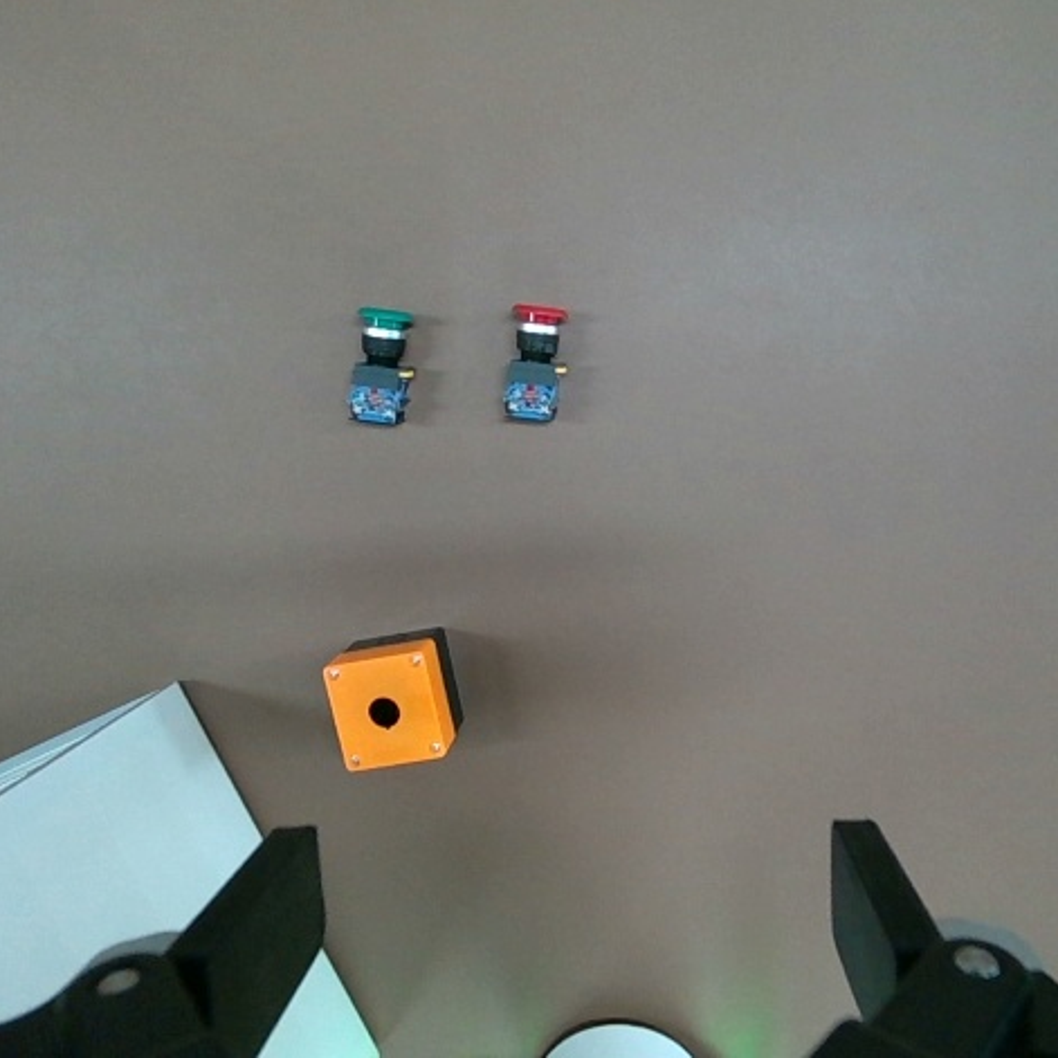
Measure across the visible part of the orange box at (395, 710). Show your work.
Physical size ≈ 8.8 cm
Edge pixels: (381, 639), (406, 762)
Apparent size = √((406 - 381)² + (762 - 639)²) = 126 px
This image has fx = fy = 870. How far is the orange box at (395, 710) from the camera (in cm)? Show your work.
Depth = focal length × physical size / apparent size = 870 × 8.8 / 126 = 60.8 cm
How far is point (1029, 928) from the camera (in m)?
0.680
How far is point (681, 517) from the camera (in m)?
0.633
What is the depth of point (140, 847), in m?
0.541
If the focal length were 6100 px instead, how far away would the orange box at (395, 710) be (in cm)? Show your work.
Depth = focal length × physical size / apparent size = 6100 × 8.8 / 126 = 426.0 cm
